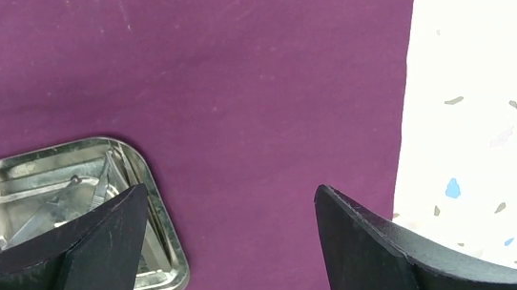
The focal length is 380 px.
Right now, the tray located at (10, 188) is 22.8 centimetres from the gripper tips.
